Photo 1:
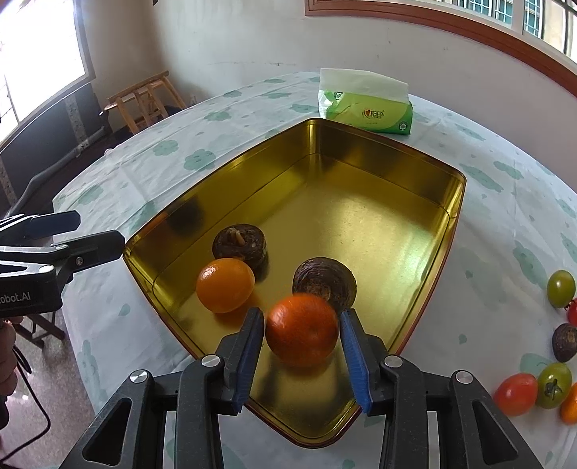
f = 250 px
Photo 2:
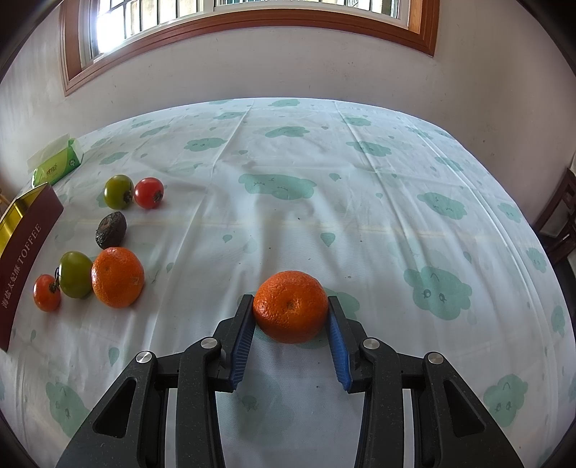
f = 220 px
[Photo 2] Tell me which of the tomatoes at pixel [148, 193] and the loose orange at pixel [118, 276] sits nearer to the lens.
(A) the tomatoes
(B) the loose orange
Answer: (B) the loose orange
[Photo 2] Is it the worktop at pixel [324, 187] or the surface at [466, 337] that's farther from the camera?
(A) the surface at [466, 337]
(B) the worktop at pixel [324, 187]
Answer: (B) the worktop at pixel [324, 187]
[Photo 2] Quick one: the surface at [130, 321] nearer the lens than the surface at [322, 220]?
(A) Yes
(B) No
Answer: (A) Yes
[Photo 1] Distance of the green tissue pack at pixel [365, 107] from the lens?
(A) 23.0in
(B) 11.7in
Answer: (B) 11.7in
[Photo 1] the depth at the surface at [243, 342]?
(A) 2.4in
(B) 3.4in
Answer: (B) 3.4in
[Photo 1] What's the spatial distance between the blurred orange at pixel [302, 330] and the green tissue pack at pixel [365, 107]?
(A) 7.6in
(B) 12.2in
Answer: (B) 12.2in
